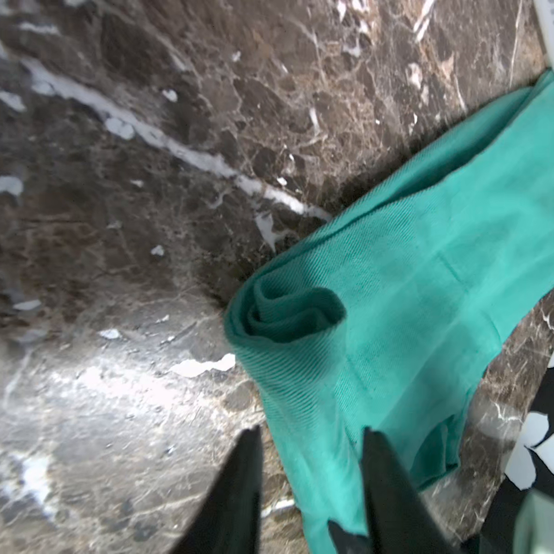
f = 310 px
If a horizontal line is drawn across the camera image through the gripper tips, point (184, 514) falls below it.
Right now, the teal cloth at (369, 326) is 10 centimetres from the gripper tips.
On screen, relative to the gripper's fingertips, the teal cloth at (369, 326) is higher.
